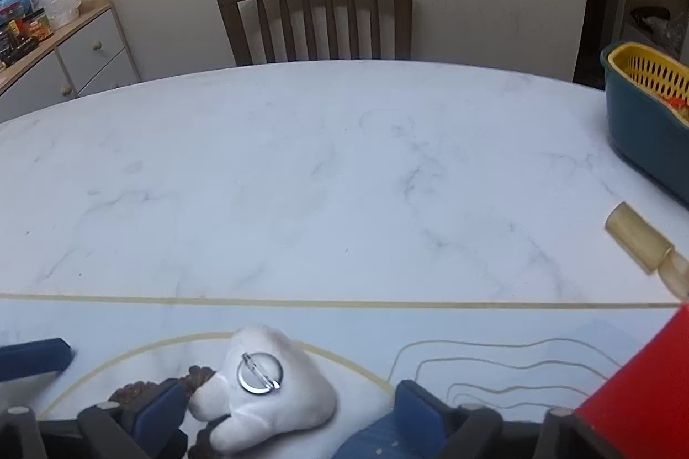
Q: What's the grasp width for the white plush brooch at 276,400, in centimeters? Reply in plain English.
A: The real width of the white plush brooch at 276,400 is roughly 5.0 cm.
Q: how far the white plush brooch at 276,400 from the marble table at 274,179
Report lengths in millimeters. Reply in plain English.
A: The segment joining the white plush brooch at 276,400 and the marble table at 274,179 has a length of 170 mm.
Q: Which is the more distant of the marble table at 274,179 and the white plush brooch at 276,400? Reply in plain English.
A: Measured from the camera, the farther of the marble table at 274,179 and the white plush brooch at 276,400 is the marble table.
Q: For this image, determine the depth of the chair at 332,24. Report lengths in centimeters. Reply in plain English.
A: In camera coordinates, the chair at 332,24 has a depth of 86.0 cm.
